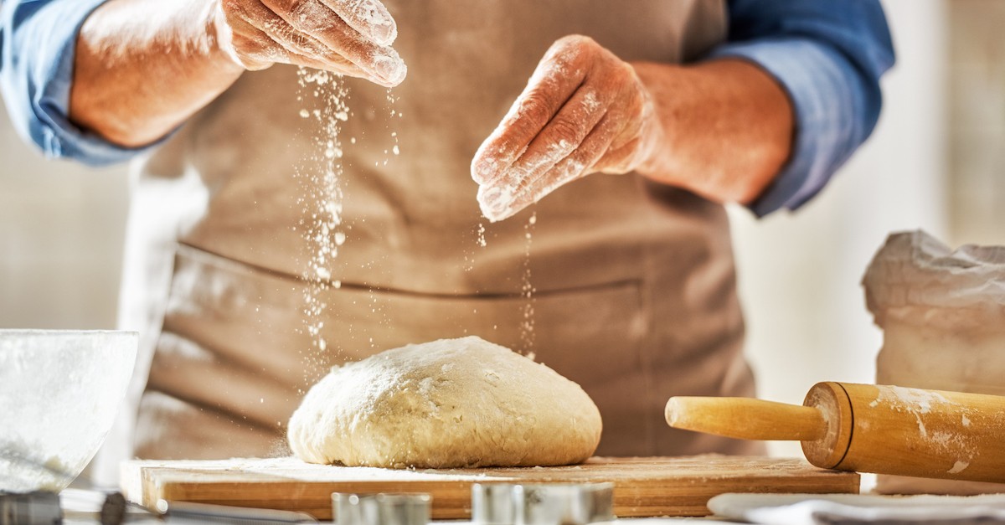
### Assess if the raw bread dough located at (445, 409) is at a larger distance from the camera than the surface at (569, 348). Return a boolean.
false

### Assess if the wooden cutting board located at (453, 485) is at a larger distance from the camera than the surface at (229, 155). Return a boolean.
false

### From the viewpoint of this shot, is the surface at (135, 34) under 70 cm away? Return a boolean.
false

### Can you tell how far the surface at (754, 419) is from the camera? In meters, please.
0.940 m

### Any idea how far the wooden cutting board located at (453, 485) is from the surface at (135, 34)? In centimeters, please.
46.1 cm

